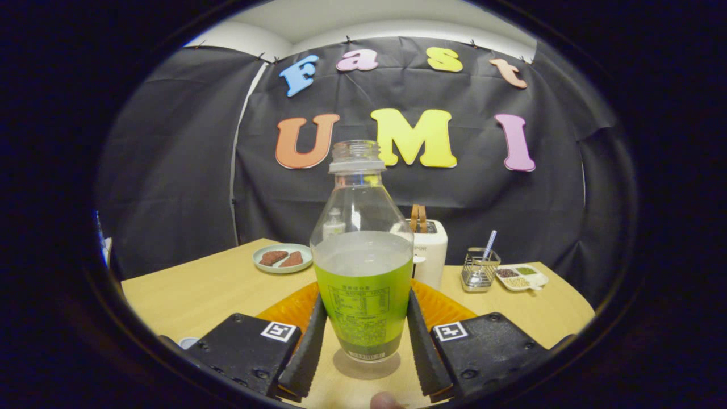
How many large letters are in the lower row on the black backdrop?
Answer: Three letters.
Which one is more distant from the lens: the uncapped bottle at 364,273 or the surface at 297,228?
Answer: The surface at 297,228.
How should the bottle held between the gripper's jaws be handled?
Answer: It should be kept upright and gripped gently, as it is open and squeezing or tilting it could spill its contents.
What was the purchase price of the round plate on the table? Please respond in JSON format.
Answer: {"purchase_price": null, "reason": "The price of the plate cannot be determined from the photo."}
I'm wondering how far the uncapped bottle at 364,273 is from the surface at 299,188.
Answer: Approx. 0.727 m.
